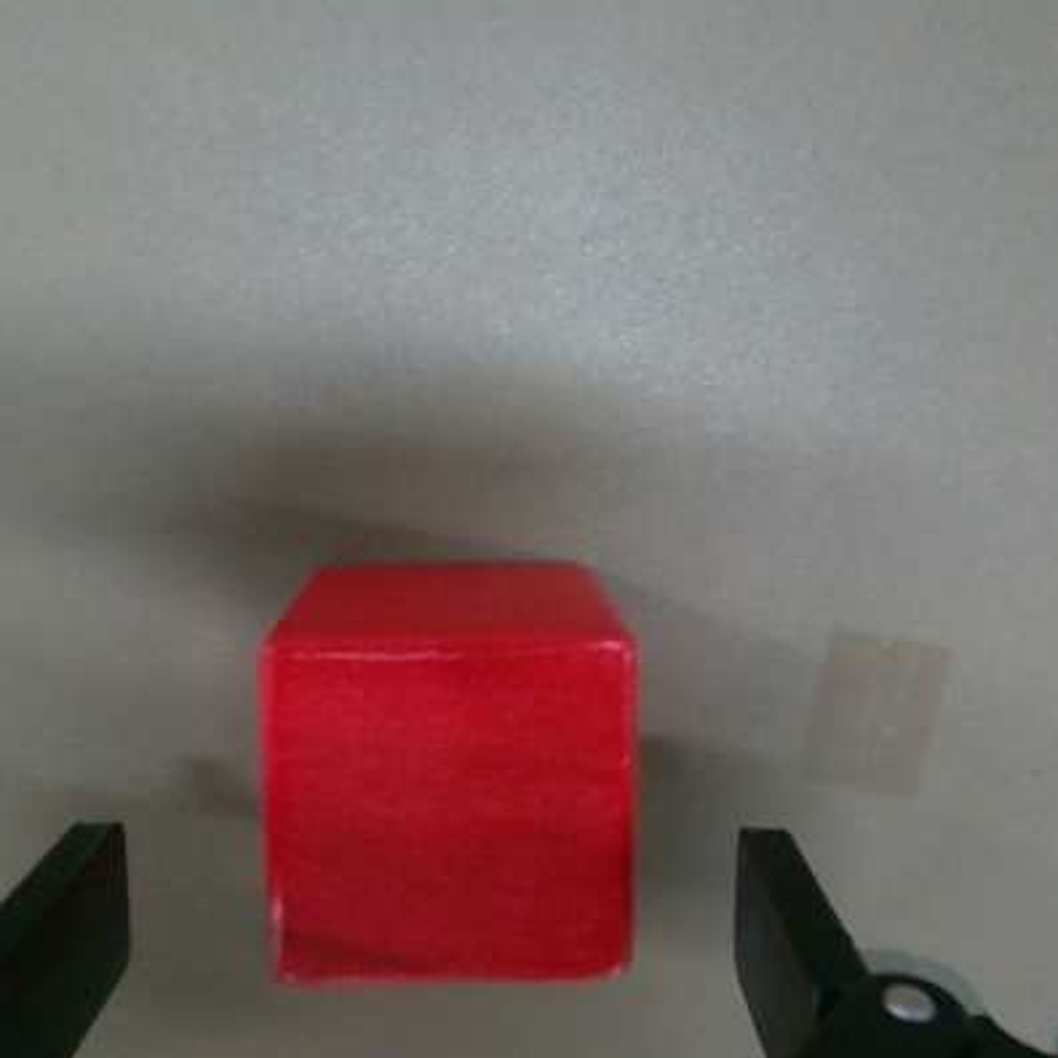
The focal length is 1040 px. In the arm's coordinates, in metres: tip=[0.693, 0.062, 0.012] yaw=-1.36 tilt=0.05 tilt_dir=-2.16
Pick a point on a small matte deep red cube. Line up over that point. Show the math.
Small matte deep red cube: at (447, 703)
Where the gripper would land: (434, 851)
Offset right in the picture ≈ 0.004 m
Offset up in the picture ≈ 0.032 m
Picture right, in the arm's axes = (cos(yaw), sin(yaw)) = (cos(-1.36), sin(-1.36)) = (0.209, -0.978)
Picture up, in the arm's axes = (-sin(yaw), cos(yaw)) = (0.978, 0.209)
Move = offset right × picture right + offset up × picture up = 0.004 × (0.209, -0.978) + 0.032 × (0.978, 0.209) = (0.032, 0.003) m
Target = tip + move = (0.693, 0.062) + (0.032, 0.003) = (0.725, 0.065) m
Length of the move = √(0.032² + 0.003²) = 0.032 m
Lined up before moving (within 0.02 m)? 0.032 ≥ 0.02, so no
